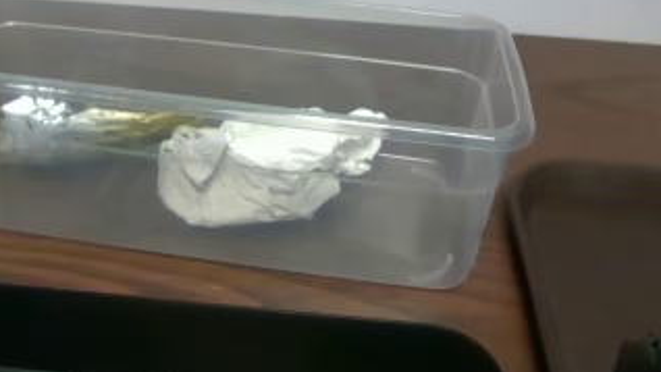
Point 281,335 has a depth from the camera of 27.2 cm.
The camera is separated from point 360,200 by 30.8 cm.
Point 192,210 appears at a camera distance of 32.0 cm.
